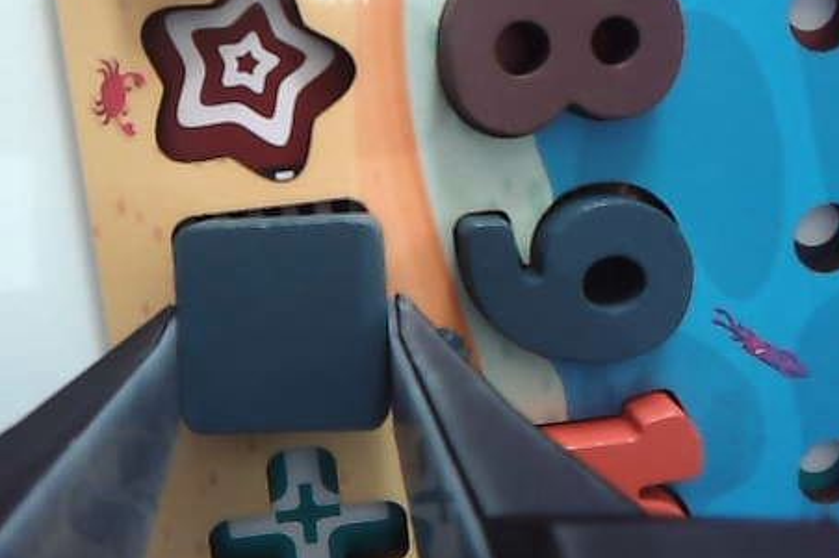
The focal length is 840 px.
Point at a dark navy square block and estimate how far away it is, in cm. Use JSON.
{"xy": [281, 297], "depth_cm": 12.1}
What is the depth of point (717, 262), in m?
0.143
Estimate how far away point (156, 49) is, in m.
0.136
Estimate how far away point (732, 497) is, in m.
0.150
